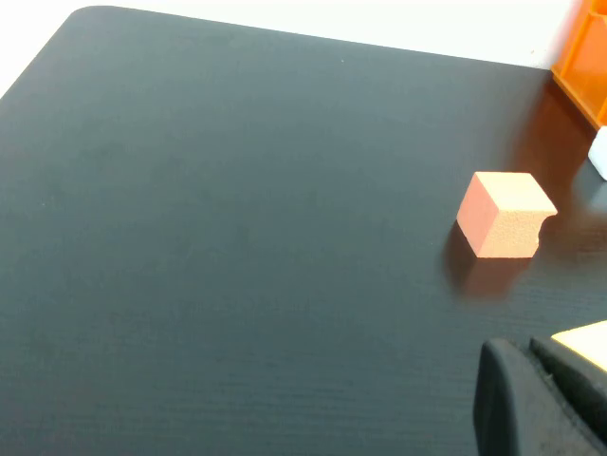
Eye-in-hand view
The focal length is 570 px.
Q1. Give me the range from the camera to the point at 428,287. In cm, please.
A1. 31.9

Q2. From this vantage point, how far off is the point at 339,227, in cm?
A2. 34.8

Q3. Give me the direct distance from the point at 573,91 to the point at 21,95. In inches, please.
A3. 18.5

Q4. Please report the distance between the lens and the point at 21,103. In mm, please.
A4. 405

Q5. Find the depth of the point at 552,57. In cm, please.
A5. 58.4

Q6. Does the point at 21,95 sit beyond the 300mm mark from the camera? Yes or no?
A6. Yes.

